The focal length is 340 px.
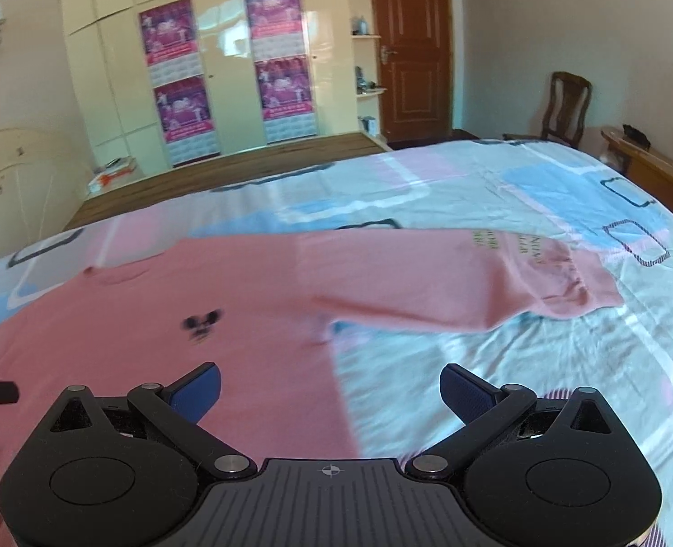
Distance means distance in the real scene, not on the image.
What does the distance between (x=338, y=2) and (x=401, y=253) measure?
2.531m

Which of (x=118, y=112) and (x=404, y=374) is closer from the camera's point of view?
(x=404, y=374)

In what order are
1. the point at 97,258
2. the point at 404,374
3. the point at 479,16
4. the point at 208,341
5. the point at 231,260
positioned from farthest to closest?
the point at 479,16
the point at 97,258
the point at 231,260
the point at 208,341
the point at 404,374

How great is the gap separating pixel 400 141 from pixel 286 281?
3.191 m

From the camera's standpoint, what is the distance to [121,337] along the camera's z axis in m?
0.326

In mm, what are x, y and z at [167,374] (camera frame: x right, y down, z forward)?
(-164, 97, 286)

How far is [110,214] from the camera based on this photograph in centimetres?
154.6

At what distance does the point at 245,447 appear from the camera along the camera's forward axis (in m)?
0.231

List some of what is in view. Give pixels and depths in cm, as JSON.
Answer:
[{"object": "brown door", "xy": [411, 53], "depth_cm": 271.2}, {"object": "patterned sheet", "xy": [557, 198], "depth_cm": 48.0}, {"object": "wooden chair", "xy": [566, 108], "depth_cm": 179.1}]

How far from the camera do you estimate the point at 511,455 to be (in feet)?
0.175

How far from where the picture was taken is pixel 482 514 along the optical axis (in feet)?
0.132

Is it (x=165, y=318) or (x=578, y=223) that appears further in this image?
(x=578, y=223)

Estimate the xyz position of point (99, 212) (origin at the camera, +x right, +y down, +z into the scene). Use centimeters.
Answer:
(-138.0, -37.1, 159.3)

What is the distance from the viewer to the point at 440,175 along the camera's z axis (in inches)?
22.09

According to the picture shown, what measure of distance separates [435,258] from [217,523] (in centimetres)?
37.9

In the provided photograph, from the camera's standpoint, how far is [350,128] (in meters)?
2.574

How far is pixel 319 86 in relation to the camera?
2296 mm

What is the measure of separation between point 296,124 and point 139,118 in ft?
4.015
